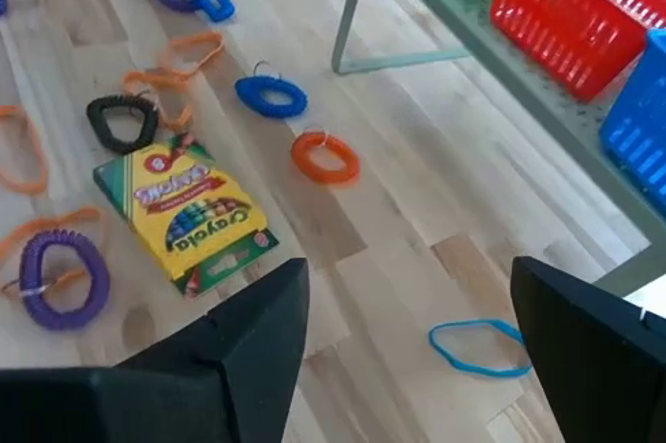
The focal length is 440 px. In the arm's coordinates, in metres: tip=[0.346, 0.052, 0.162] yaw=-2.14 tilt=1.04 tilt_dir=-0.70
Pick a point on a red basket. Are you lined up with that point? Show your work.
Red basket: pixel (579, 4)
Where the gripper would land, going straight down: (327, 421)
Error right in the picture ≈ 0.103 m
Error up in the picture ≈ 0.175 m
Picture right, in the arm's axes = (cos(yaw), sin(yaw)) = (cos(-2.14), sin(-2.14)) = (-0.539, -0.842)
Picture up, in the arm's axes = (-sin(yaw), cos(yaw)) = (0.842, -0.539)
Move = error right × picture right + error up × picture up = 0.103 × (-0.539, -0.842) + 0.175 × (0.842, -0.539) = (0.092, -0.181) m
Goal = tip + move = (0.346, 0.052) + (0.092, -0.181) = (0.438, -0.129) m
Length of the move = √(0.092² + (-0.181)²) = 0.203 m
Lined up (within 0.02 m)? 0.203 ≥ 0.02, so no
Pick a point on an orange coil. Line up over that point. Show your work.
Orange coil: pixel (6, 111)
Where the gripper would land, going straight down: (327, 421)
Error right in the picture ≈ -0.249 m
Error up in the picture ≈ 0.189 m
Picture right, in the arm's axes = (cos(yaw), sin(yaw)) = (cos(-2.14), sin(-2.14)) = (-0.539, -0.842)
Picture up, in the arm's axes = (-sin(yaw), cos(yaw)) = (0.842, -0.539)
Move = error right × picture right + error up × picture up = -0.249 × (-0.539, -0.842) + 0.189 × (0.842, -0.539) = (0.293, 0.108) m
Goal = tip + move = (0.346, 0.052) + (0.293, 0.108) = (0.639, 0.160) m
Length of the move = √(0.293² + 0.108²) = 0.312 m
Lined up before the move (within 0.02 m)? 0.312 ≥ 0.02, so no
